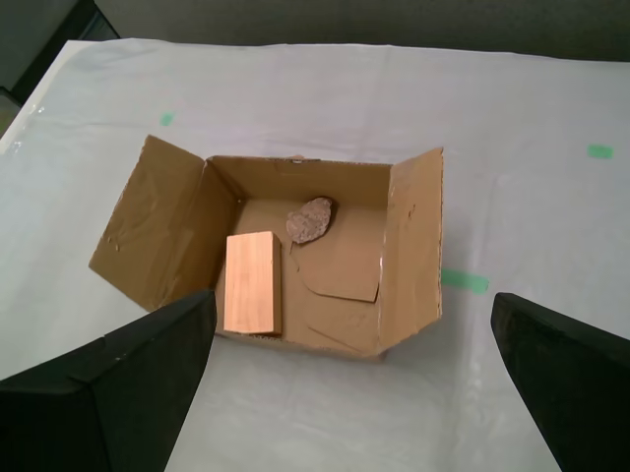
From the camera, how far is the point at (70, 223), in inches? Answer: 23.1
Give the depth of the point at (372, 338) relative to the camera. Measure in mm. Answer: 428
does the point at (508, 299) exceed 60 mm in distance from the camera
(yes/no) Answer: yes
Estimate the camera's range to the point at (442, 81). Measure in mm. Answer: 554
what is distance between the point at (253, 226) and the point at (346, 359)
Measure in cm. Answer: 21.2
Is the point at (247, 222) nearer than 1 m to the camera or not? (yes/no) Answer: yes
